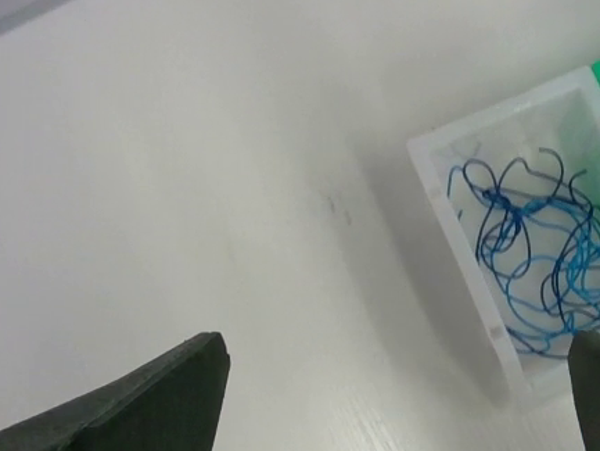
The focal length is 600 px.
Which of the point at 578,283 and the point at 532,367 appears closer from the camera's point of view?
the point at 532,367

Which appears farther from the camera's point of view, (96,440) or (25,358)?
(25,358)

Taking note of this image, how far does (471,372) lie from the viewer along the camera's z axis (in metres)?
0.396

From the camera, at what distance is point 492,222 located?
40.0 centimetres

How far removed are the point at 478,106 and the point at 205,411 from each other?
0.356 meters

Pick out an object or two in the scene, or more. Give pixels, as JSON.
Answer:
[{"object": "clear bin", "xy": [556, 250]}]

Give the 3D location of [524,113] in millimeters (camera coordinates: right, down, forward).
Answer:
(136, -69, 352)

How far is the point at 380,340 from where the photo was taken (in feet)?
1.356

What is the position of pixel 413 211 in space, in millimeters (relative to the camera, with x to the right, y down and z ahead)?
(82, -10, 425)

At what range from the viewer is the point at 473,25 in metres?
0.443

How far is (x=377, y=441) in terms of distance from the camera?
1.315ft

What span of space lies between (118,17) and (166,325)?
24.2 centimetres

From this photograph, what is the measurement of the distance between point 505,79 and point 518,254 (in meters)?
0.132

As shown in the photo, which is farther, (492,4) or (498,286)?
(492,4)

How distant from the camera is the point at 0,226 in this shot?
48.9cm

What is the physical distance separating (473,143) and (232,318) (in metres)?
0.208

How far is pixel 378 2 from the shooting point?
0.462 m

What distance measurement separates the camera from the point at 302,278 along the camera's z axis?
43.4 centimetres
